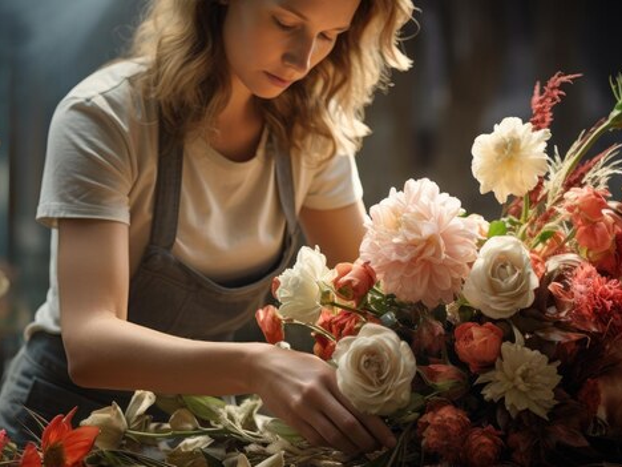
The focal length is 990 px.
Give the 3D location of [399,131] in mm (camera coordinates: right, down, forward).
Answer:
(242, -281, 2737)

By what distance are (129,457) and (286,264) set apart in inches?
24.6

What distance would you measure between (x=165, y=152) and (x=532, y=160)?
0.60 meters

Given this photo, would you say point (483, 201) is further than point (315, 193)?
Yes

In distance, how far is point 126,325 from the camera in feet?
3.77

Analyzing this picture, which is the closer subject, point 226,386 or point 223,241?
point 226,386

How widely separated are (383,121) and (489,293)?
186cm

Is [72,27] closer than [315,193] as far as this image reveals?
No

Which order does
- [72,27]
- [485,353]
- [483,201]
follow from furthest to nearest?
[72,27] > [483,201] > [485,353]

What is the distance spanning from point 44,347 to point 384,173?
54.5 inches

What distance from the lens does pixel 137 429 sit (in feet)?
3.52

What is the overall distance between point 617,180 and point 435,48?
2.02ft

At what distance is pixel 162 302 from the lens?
4.89ft

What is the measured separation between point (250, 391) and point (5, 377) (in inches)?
30.3

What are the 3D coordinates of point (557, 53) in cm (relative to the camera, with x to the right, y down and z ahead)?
(61, -45, 249)

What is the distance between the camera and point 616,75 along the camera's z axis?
95.1 inches

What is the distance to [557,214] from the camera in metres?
1.04

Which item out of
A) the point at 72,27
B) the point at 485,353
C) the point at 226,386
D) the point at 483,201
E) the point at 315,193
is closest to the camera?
the point at 485,353

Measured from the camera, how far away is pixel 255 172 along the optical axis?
61.5 inches

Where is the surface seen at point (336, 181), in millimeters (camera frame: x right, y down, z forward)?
(42, -85, 1630)

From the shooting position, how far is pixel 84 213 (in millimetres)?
1247

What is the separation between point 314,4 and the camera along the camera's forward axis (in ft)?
4.19

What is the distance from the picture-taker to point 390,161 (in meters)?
2.74
